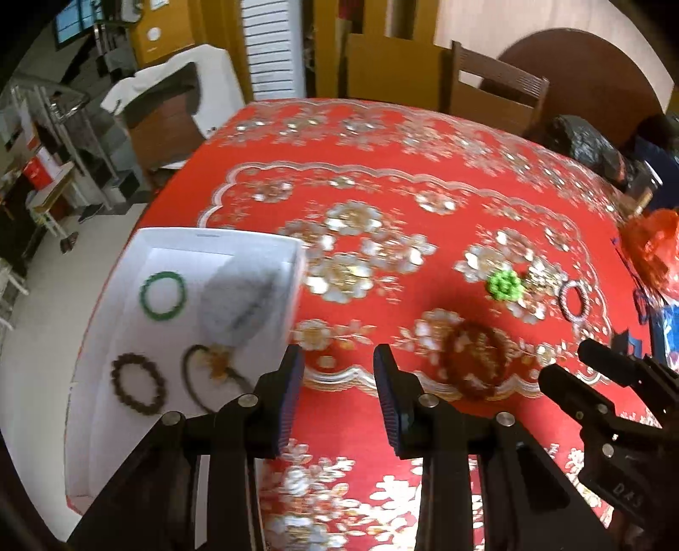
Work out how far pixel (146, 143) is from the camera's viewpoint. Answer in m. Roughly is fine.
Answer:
0.67 m
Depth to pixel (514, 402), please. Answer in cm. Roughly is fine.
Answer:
18 cm
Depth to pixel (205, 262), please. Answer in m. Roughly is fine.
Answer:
0.24 m
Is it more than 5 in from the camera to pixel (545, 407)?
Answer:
Yes
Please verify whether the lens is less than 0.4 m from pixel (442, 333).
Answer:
Yes
